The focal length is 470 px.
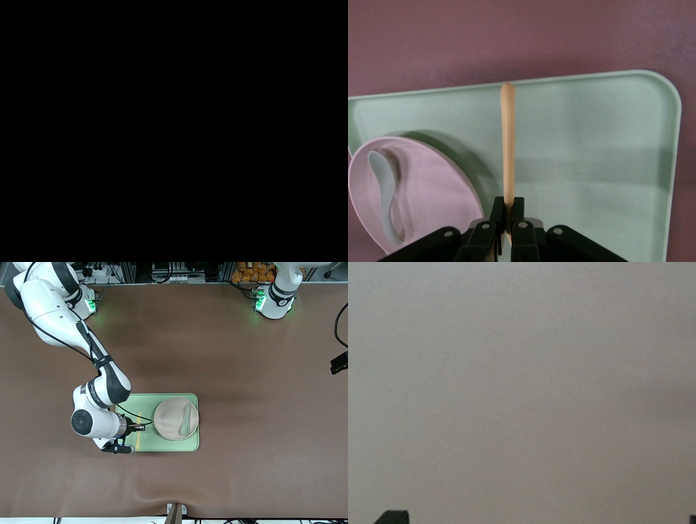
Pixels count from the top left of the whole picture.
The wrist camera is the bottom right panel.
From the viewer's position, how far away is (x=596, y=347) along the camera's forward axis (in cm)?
58.0

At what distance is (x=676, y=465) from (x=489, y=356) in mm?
278

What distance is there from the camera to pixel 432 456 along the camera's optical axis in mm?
659

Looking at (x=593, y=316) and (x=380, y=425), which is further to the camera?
(x=380, y=425)

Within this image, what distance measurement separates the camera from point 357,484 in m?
0.691

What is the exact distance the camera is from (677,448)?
595 mm

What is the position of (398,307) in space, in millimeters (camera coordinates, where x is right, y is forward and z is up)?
(-154, 613, 109)

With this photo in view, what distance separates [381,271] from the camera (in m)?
0.605

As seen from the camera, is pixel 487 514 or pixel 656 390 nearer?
pixel 656 390

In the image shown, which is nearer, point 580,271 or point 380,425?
point 580,271

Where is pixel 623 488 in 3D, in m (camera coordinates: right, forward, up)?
(0.135, 0.622, -0.125)

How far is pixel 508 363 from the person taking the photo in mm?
606

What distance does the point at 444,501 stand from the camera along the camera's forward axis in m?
0.673

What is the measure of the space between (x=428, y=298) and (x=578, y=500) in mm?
326

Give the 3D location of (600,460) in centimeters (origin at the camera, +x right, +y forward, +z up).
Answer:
(10.4, 61.8, -8.7)

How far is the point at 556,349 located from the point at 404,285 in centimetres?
20.6

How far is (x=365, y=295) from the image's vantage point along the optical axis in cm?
61.7

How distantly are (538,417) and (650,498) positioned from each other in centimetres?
18.4

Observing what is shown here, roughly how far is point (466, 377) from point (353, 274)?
19.0cm

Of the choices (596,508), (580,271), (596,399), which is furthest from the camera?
(596,508)

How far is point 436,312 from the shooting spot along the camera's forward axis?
0.606 m

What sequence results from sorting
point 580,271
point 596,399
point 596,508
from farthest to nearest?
point 596,508
point 596,399
point 580,271

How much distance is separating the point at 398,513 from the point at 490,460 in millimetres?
492
